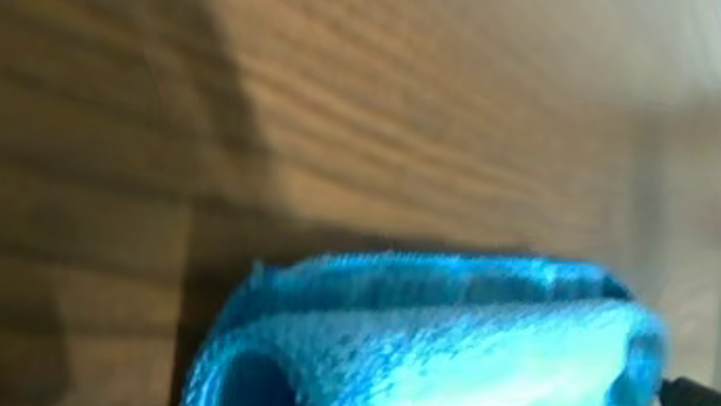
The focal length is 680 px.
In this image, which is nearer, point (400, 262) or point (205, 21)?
point (205, 21)

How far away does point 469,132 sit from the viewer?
0.728 ft

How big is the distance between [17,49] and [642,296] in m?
0.45

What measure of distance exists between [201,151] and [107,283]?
0.03 meters

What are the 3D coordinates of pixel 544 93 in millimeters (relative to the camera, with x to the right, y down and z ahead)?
(72, -44, 280)

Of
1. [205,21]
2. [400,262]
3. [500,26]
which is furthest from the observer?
[500,26]

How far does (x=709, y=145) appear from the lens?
672 millimetres

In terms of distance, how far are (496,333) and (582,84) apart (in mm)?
177

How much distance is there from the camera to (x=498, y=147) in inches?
9.62

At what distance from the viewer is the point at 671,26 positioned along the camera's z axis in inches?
18.96

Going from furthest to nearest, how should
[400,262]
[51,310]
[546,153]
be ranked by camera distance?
[546,153] → [400,262] → [51,310]

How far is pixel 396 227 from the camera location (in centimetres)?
18.7

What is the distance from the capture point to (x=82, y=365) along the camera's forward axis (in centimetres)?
10.5

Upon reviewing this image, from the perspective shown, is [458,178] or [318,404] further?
[458,178]

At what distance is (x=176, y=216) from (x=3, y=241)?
3.3 cm

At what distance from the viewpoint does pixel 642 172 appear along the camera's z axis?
44.1cm

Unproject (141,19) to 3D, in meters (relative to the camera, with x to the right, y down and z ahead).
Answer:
(-0.037, -0.031, 0.110)

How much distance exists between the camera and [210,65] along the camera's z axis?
0.410 feet

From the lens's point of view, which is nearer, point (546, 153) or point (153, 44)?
point (153, 44)

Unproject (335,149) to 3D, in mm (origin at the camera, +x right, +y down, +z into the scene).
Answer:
(-6, -12, 161)

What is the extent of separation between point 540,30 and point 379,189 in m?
0.13

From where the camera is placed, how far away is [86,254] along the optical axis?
0.343ft

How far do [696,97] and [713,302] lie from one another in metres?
0.30
